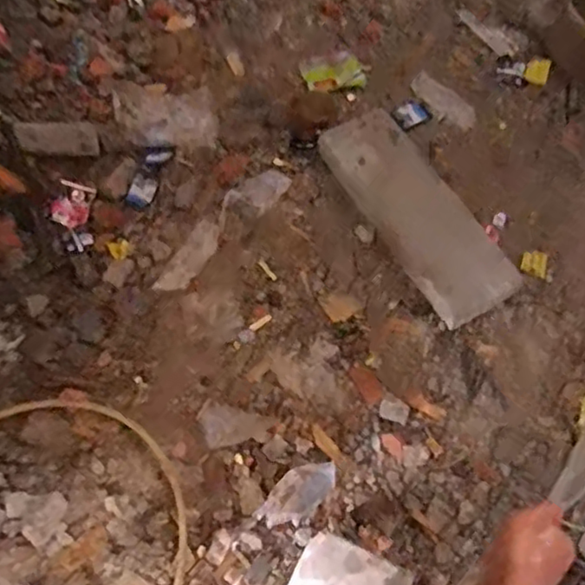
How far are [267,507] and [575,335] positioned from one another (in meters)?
0.82

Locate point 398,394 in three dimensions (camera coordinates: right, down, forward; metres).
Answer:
(0.233, 0.226, 1.388)

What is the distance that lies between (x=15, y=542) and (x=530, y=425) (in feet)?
3.59

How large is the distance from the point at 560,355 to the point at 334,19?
3.909ft

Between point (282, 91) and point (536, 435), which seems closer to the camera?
point (536, 435)

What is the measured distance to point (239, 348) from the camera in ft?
4.74

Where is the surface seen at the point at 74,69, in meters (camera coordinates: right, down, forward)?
(-0.601, -0.614, 1.786)

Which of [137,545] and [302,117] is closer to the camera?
[137,545]

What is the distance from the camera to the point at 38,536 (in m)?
1.25

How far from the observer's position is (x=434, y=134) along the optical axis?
5.700 feet

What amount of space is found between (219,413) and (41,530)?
426mm

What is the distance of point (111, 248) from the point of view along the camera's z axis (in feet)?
5.16

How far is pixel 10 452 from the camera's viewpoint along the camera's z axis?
1.32m

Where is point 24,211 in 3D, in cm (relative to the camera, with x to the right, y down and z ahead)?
(-66.1, -20.0, 157.8)

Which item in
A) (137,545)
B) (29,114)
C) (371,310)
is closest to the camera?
(137,545)

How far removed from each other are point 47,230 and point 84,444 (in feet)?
1.83

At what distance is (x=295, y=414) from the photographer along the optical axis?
1.38 m

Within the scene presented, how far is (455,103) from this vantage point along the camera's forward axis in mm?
1759

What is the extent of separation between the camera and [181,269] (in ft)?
5.09

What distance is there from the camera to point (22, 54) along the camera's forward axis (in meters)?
1.78

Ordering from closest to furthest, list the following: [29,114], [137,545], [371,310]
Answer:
1. [137,545]
2. [371,310]
3. [29,114]

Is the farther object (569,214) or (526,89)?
(526,89)

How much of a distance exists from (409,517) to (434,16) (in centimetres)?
146.7
